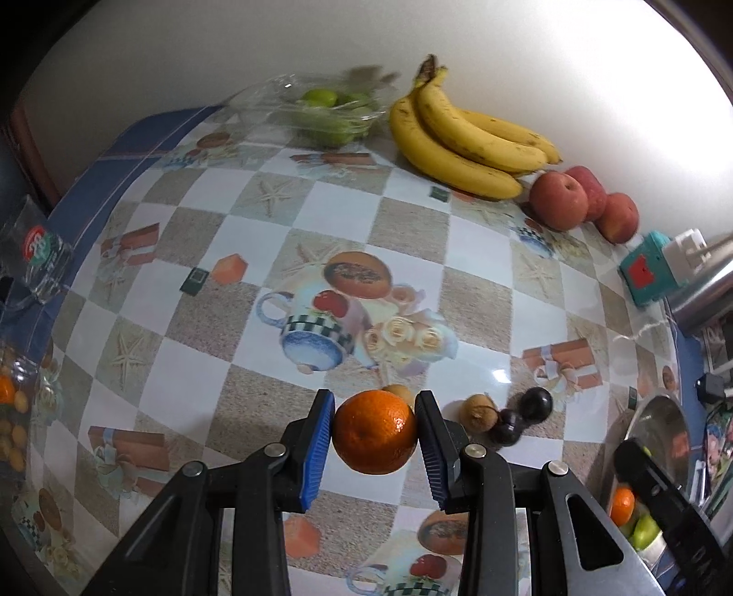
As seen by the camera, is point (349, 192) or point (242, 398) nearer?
point (242, 398)

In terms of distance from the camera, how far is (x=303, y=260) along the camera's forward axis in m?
0.212

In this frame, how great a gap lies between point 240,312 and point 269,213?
3.81 inches

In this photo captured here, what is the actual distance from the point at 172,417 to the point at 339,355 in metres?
0.130

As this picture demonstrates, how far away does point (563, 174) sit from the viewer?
235 millimetres

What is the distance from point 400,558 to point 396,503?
4.2 cm

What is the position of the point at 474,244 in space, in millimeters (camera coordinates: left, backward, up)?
(-94, -237, 71)

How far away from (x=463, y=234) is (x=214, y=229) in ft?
0.744

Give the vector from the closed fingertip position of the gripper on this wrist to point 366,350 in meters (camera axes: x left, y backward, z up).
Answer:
(0.003, -0.060, 0.016)

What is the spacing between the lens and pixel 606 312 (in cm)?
23.4

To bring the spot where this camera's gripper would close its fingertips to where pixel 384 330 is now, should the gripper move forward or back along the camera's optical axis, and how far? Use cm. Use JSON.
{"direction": "forward", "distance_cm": 6.7}

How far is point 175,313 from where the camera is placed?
183mm

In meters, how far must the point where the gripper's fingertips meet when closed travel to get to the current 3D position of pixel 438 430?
0.046

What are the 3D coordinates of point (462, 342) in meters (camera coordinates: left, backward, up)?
(-0.068, -0.201, -0.015)

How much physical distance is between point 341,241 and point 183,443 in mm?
196

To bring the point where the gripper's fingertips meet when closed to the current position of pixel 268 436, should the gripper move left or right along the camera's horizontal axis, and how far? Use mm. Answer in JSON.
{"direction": "left", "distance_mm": 65}

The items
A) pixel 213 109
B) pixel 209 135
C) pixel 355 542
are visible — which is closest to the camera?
pixel 355 542

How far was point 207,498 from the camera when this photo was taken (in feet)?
0.200

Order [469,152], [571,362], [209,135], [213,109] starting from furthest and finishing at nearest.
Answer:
[213,109] > [209,135] > [469,152] > [571,362]

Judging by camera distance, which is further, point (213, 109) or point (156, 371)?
point (213, 109)

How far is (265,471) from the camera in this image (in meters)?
0.067

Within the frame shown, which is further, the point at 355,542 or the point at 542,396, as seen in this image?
the point at 542,396

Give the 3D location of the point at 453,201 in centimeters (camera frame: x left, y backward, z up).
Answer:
(-8.3, -25.8, 12.2)

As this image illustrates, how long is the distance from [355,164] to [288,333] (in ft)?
0.645

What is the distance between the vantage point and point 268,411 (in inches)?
6.58

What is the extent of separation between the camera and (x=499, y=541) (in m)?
0.044

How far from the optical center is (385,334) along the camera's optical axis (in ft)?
0.644
